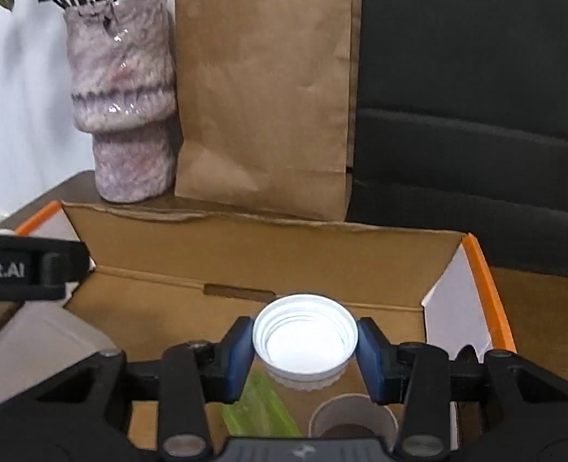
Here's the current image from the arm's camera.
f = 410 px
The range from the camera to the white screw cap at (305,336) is 13.9 cm.
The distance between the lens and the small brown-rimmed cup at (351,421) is 19.1 cm.
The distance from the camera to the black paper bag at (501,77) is 26.9 cm.
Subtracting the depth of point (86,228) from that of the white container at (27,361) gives -13.2 cm.
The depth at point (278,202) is 42.5 cm.
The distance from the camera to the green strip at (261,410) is 19.0 cm.
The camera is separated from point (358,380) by 23.8 cm.
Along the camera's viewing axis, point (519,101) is 27.1 cm out.
